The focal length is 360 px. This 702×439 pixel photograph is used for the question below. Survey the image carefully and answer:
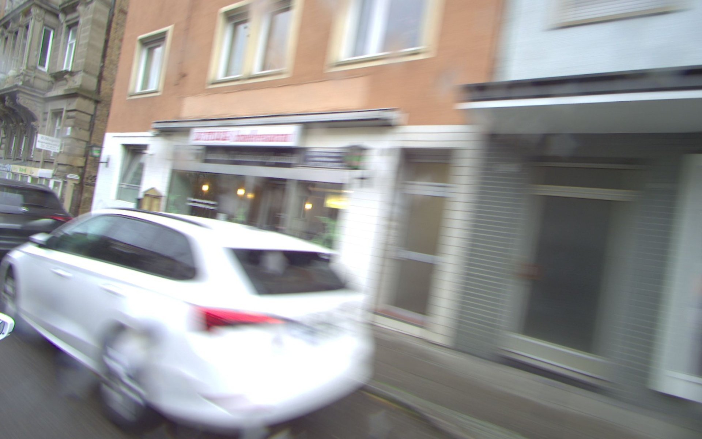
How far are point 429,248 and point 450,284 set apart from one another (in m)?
0.76

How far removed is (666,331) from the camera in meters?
3.81

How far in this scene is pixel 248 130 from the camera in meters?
7.52

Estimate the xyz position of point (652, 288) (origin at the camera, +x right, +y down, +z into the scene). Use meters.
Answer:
(3.25, 0.62, 3.92)

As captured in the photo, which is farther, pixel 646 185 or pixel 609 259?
pixel 609 259

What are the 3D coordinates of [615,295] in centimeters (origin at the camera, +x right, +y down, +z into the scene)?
(316, 77, 434)

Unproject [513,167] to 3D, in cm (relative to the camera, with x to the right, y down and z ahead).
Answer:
(215, -80, 482)

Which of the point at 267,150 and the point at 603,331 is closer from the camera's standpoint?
the point at 603,331

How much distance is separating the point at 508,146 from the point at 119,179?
11.6 metres

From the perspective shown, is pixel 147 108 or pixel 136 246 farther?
pixel 147 108

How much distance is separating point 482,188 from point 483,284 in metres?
1.26

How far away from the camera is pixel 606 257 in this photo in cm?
443

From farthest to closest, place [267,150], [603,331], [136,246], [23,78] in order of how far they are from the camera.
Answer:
[23,78] → [267,150] → [603,331] → [136,246]

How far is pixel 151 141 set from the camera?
33.7ft

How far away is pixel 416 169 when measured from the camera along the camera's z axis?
6.14m

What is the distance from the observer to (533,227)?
482 cm

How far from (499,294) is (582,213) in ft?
4.70

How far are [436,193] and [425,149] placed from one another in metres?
0.71

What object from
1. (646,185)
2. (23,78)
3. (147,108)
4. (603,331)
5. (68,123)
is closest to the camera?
(646,185)

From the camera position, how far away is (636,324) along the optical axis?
3.96 m

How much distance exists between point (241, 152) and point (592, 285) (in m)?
6.95

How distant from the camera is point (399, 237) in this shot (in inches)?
240

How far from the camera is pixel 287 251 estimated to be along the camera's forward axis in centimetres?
272
